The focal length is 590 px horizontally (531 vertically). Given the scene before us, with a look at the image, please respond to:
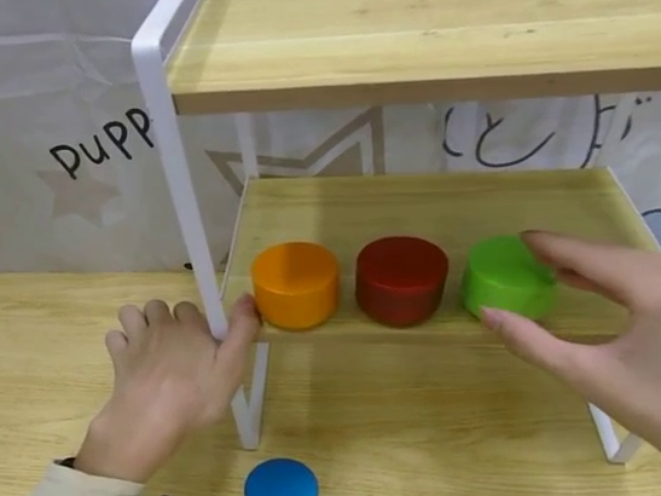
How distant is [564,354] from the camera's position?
10.89 inches

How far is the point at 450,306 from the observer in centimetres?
38.6

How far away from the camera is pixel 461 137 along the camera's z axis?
0.58 m

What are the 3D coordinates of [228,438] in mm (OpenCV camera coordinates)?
(-86, 180, 484)

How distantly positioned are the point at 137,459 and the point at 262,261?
150 millimetres

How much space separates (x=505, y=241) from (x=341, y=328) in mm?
112

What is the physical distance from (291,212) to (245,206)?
0.130 ft

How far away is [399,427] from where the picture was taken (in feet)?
1.61

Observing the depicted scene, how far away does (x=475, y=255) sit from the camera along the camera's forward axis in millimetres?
367

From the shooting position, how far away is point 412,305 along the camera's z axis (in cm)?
36.4

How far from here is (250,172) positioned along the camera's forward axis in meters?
0.52

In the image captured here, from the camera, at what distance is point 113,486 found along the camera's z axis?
287 mm

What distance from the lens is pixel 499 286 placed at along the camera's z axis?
36.0cm

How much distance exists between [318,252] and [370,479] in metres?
0.21

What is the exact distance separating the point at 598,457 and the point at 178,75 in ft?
1.42

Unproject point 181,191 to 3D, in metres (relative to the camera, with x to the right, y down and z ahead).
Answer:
(-0.072, -0.030, 0.288)

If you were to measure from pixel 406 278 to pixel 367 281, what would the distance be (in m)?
0.02

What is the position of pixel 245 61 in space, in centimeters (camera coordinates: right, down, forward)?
(-4.0, -9.4, 28.6)
